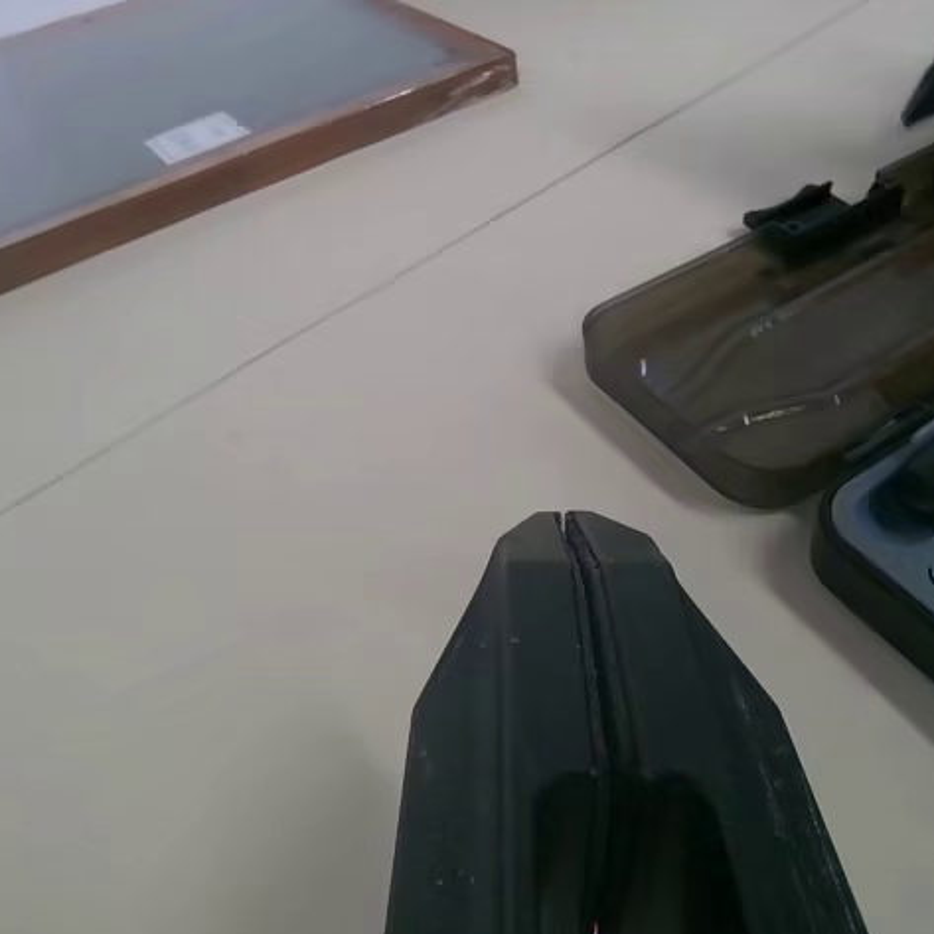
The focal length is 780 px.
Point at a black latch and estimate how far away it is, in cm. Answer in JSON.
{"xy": [812, 222], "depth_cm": 25.0}
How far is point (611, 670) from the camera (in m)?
0.064
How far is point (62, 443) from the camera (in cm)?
23.7
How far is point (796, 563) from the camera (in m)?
0.177
